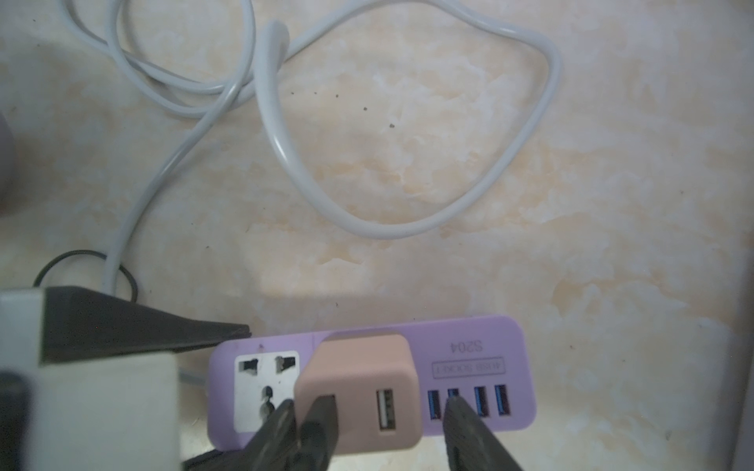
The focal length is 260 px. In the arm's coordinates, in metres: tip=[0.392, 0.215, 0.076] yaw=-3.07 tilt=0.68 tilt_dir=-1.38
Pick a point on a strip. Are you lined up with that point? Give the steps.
Strip: at (469, 367)
Spot straight below the gripper: (375, 397)
Error right in the image ~ 0.039 m
Error up in the image ~ 0.006 m
Image right, in the arm's axes = (cos(yaw), sin(yaw)) = (cos(-3.07), sin(-3.07)) = (-0.997, -0.072)
Image up, in the arm's axes = (-sin(yaw), cos(yaw)) = (0.072, -0.997)
Move = error right * image right + error up * image up = 0.039 * (-0.997, -0.072) + 0.006 * (0.072, -0.997) = (-0.038, -0.009) m
Goal = tip + move = (0.392, 0.215) + (-0.038, -0.009) = (0.354, 0.206) m
Length of the move = sqrt((-0.038)**2 + (-0.009)**2) = 0.039 m
Lined up (within 0.02 m)? 0.039 >= 0.02, so no
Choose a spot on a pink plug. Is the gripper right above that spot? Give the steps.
Pink plug: at (359, 367)
Spot straight below the gripper: (375, 397)
Error right in the image ~ -0.004 m
Error up in the image ~ 0.012 m
Image right, in the arm's axes = (cos(yaw), sin(yaw)) = (cos(-3.07), sin(-3.07)) = (-0.997, -0.072)
Image up, in the arm's axes = (-sin(yaw), cos(yaw)) = (0.072, -0.997)
Move = error right * image right + error up * image up = -0.004 * (-0.997, -0.072) + 0.012 * (0.072, -0.997) = (0.005, -0.012) m
Goal = tip + move = (0.392, 0.215) + (0.005, -0.012) = (0.397, 0.203) m
Length of the move = sqrt(0.005**2 + (-0.012)**2) = 0.013 m
Lined up (within 0.02 m)? 0.013 < 0.02, so yes
